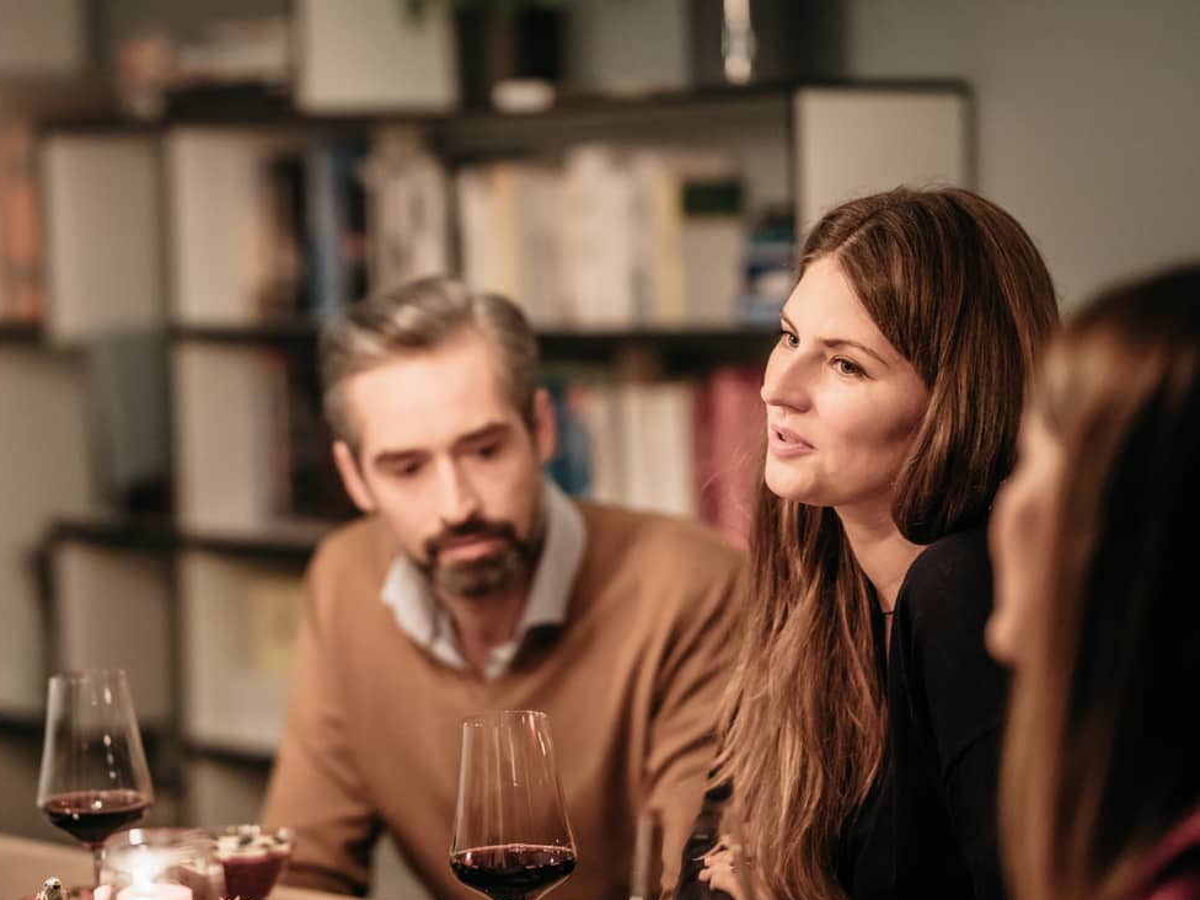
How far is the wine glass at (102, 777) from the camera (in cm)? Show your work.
Endpoints: (94, 671), (94, 883)
Physical size ≈ 17.3 cm
Size in pixels = 883 - 671 = 212 px
Focal length ≈ 3460 px
Distance = focal length * physical size / size in pixels = 3460 * 17.3 / 212 = 282.3 cm
